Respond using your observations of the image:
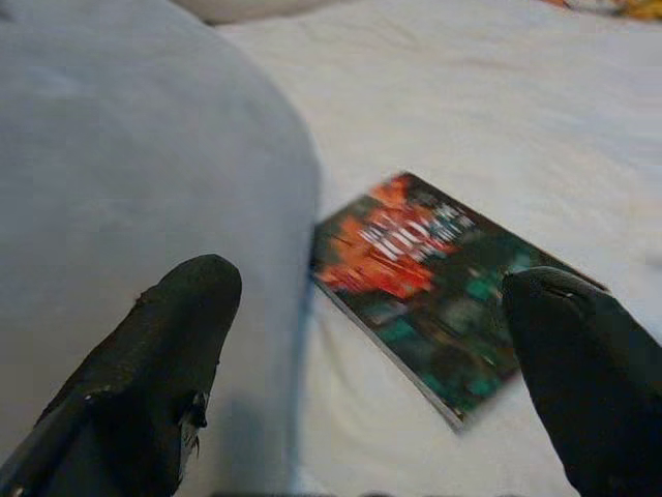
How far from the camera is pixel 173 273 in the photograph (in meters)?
0.09

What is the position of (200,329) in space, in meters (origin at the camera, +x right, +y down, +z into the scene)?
(-0.025, 0.015, 0.079)

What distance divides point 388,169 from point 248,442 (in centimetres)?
34.5

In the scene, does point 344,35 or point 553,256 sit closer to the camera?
point 553,256

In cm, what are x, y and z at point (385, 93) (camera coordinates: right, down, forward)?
(7.1, -22.4, 60.1)

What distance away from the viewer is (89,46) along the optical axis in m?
0.20

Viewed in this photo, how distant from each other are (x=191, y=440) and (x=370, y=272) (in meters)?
0.26

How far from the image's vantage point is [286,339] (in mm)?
207

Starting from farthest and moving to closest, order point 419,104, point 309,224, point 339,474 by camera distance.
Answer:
point 419,104
point 309,224
point 339,474

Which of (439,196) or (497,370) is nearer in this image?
(497,370)

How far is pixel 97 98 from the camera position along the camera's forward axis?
17.9cm

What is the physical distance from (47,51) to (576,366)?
0.738ft

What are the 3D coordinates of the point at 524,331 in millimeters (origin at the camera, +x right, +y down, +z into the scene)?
(41, 17, 91)

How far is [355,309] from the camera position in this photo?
31.1 centimetres

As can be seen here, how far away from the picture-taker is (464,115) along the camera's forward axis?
1.729 feet

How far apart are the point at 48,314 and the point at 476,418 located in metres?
0.23

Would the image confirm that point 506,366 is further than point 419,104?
No

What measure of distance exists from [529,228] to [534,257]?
55 millimetres

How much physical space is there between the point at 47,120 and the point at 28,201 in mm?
39

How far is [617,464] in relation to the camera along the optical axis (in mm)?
65

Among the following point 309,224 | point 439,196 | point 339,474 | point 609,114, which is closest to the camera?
point 339,474

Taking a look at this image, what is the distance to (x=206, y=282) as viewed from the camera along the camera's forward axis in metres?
0.09

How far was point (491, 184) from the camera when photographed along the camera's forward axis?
0.42 metres
